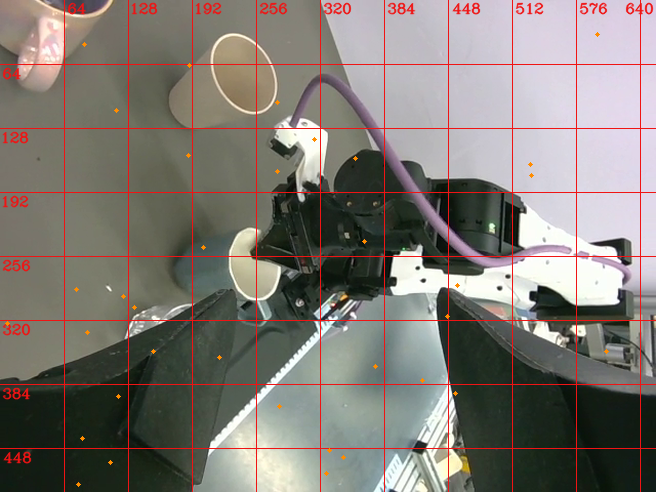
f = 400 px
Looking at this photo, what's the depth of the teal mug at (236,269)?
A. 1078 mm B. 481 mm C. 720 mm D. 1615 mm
B
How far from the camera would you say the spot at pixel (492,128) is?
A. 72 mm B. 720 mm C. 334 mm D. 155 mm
B
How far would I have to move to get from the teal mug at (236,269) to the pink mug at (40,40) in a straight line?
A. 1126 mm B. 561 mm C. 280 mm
C
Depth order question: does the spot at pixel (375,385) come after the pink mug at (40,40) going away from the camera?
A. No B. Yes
B
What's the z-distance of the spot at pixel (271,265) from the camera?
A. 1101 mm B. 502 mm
B
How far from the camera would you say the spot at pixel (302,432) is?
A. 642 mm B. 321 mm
A
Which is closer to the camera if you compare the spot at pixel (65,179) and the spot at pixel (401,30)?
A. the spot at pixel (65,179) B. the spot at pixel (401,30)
A
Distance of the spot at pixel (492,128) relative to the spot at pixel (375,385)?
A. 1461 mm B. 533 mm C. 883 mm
B
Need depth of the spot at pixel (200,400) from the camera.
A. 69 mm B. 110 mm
B
